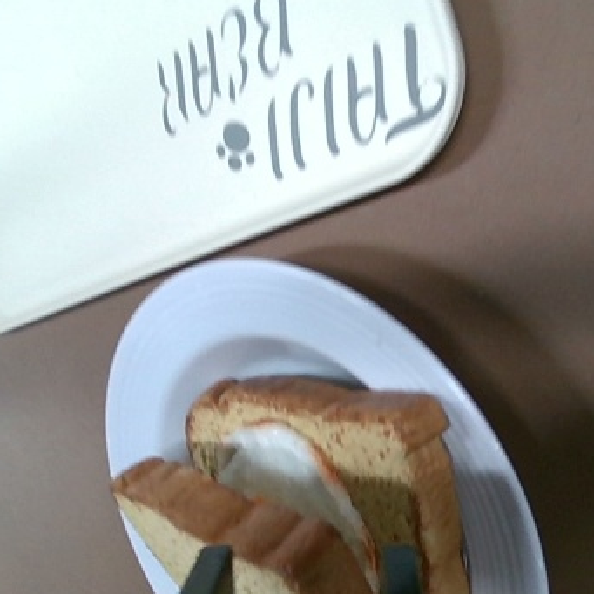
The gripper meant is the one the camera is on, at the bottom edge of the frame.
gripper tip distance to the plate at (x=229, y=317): 12.1 centimetres.
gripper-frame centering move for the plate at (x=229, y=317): Left: 3.5 centimetres and up: 5.4 centimetres.
